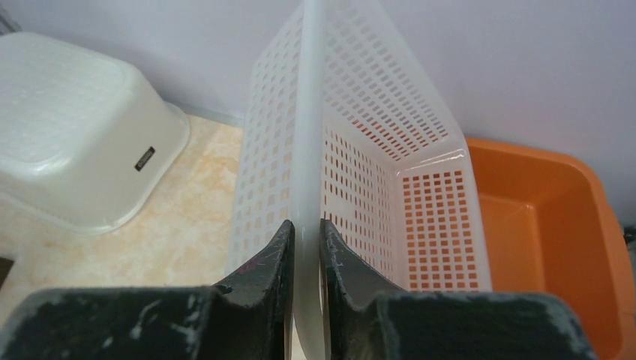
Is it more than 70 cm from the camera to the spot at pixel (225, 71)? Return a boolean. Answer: False
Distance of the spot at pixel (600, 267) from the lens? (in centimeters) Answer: It's about 38.9 cm away.
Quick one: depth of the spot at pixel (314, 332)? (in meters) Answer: Its depth is about 0.125 m.
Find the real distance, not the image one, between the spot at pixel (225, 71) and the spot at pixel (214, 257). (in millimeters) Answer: Just about 308 mm.
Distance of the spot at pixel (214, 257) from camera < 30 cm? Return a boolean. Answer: False
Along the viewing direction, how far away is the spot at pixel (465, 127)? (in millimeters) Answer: 477 mm, roughly.
